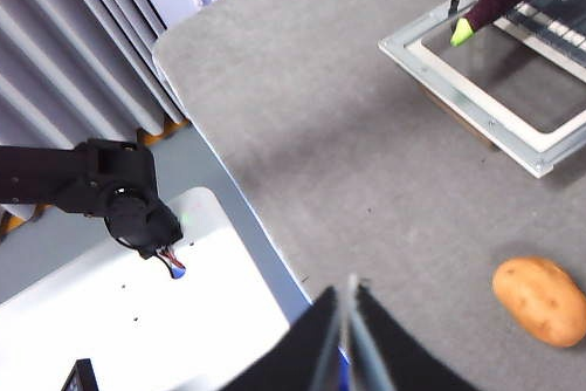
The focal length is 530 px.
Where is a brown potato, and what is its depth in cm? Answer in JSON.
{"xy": [531, 286], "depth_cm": 46.7}
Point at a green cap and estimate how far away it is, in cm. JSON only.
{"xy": [463, 31], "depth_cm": 59.8}
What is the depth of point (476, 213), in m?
0.578
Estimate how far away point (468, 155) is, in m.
0.623
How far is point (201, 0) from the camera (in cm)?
155.0
